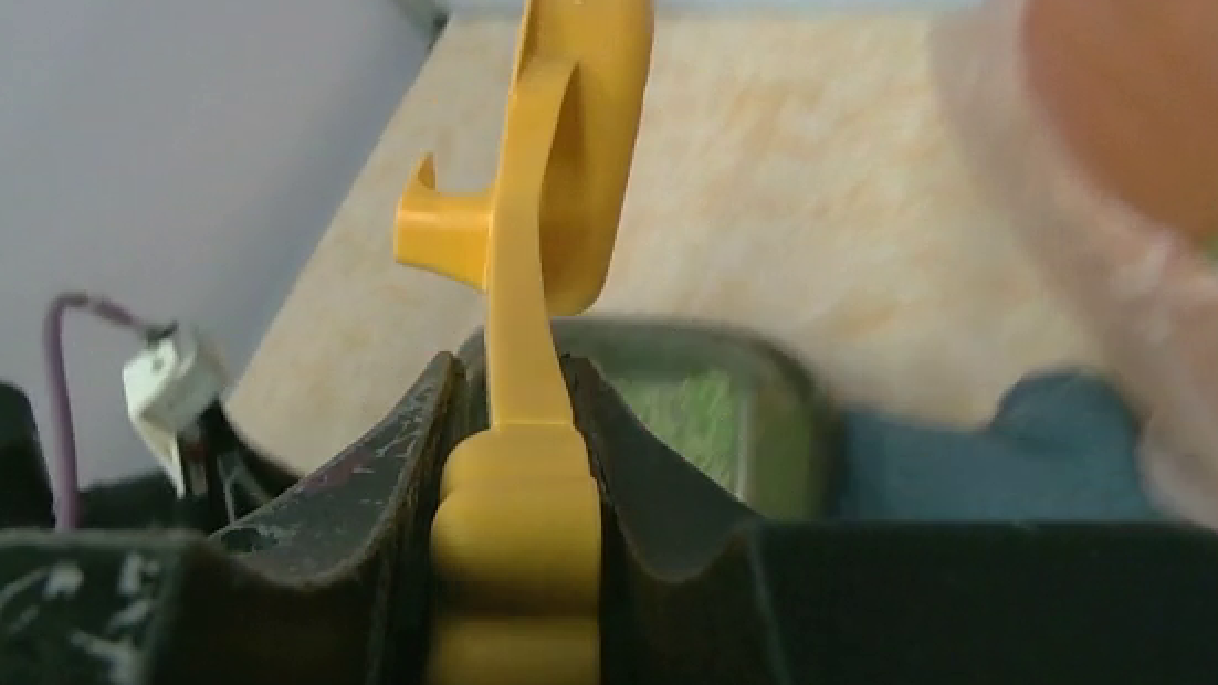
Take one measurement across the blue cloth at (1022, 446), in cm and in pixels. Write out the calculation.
Real size ≈ 13.3 cm
Edges: (845, 446), (1132, 446)
Size in the image = 1132 − 845 = 287 px
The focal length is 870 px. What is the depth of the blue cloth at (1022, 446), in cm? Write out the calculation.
Distance = focal length × real size / size in the image = 870 × 13.3 / 287 = 40.3 cm
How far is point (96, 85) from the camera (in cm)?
78.0
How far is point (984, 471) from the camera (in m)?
0.42
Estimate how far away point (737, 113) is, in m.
0.69
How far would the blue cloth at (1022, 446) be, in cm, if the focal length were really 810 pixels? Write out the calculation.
Distance = focal length × real size / size in the image = 810 × 13.3 / 287 = 37.5 cm
